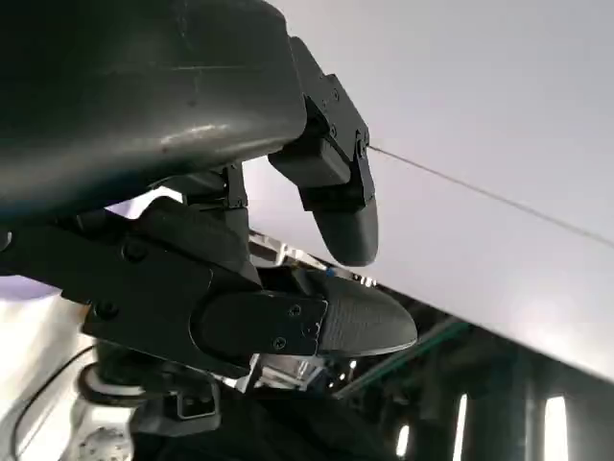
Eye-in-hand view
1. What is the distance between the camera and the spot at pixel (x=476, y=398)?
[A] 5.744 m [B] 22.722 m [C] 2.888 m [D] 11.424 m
C
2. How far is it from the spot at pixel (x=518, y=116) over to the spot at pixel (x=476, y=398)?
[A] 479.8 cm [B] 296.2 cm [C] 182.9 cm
B
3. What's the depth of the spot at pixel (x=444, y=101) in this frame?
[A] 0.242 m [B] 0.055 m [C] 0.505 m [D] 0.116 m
C
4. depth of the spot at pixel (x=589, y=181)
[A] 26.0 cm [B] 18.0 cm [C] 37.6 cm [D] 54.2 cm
D
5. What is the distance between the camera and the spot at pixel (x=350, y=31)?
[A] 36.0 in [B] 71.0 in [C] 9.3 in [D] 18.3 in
D
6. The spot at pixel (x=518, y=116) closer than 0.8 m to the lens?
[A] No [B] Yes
B
